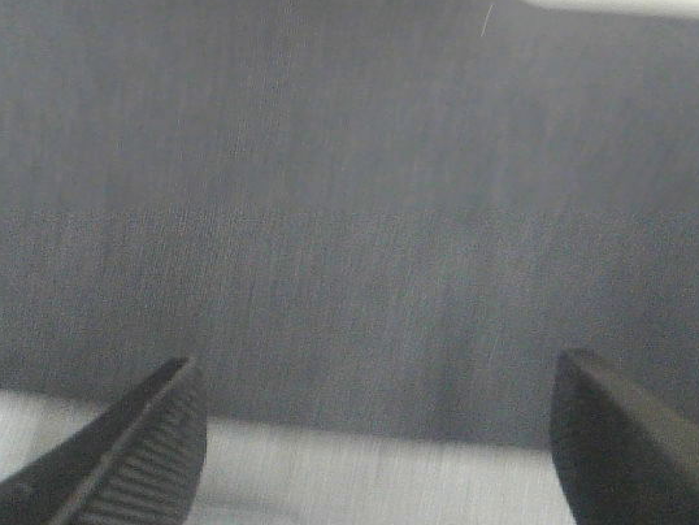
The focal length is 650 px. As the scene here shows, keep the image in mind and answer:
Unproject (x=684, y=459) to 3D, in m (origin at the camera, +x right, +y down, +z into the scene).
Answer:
(0.041, 0.024, 0.081)

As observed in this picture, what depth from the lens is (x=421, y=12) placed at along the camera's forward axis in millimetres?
355

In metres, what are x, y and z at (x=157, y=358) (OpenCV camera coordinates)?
(-0.093, 0.046, 0.325)

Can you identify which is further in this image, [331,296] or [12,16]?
[12,16]

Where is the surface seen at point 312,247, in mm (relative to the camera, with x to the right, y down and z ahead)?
(-19, -8, 333)

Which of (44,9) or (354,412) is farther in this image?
(44,9)

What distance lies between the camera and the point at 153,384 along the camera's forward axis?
106mm

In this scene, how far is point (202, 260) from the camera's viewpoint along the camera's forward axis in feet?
1.10

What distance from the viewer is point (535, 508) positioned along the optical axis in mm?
302

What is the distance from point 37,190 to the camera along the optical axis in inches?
13.65

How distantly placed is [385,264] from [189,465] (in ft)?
0.73

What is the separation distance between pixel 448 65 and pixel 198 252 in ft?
0.55

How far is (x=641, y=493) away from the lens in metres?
0.09

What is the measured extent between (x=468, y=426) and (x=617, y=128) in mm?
173

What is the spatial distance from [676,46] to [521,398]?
0.21 metres

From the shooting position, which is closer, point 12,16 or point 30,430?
point 30,430

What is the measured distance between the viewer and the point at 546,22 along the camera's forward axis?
1.146ft

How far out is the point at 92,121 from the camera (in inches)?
13.88

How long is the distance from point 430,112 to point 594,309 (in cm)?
13.2

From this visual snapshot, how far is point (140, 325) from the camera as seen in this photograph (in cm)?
32.9

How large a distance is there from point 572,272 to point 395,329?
93 mm
